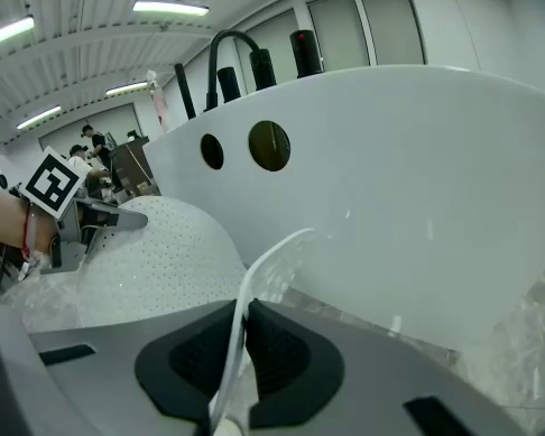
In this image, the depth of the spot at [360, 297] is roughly 16 in.
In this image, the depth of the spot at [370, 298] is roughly 15 in.
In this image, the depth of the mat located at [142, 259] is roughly 9 in.
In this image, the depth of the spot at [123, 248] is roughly 8 in.
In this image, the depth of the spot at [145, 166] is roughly 71 in.
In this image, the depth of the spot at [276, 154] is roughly 14 in.
